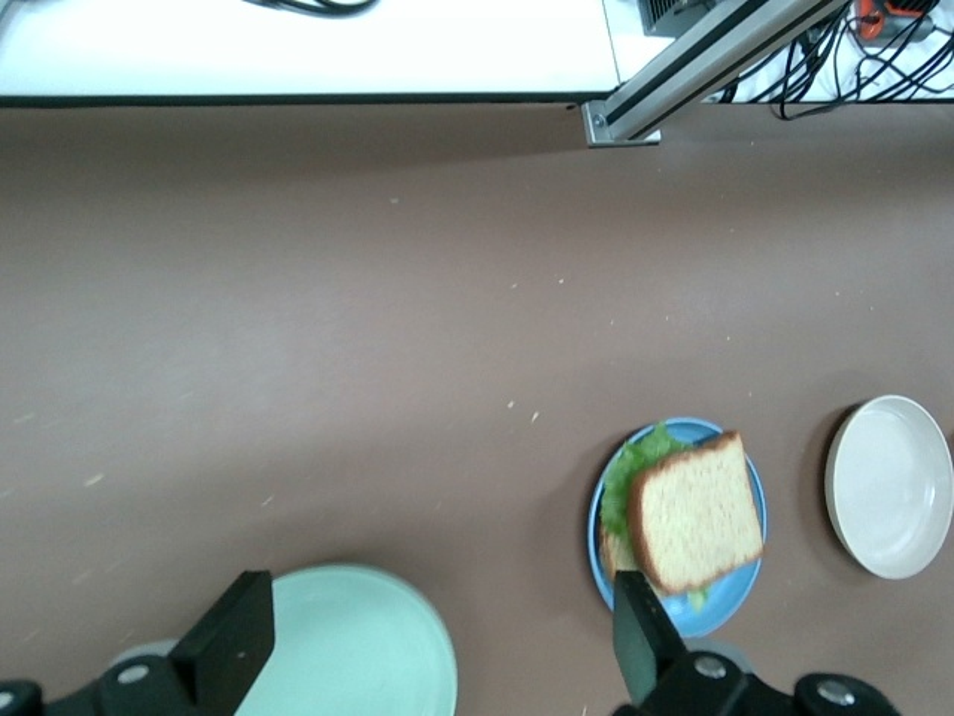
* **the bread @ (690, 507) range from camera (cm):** 49.1
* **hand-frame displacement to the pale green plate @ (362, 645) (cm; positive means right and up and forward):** (-7.9, -17.1, 25.3)
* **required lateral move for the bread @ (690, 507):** right
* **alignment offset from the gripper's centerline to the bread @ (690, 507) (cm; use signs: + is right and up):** (18.8, -8.8)
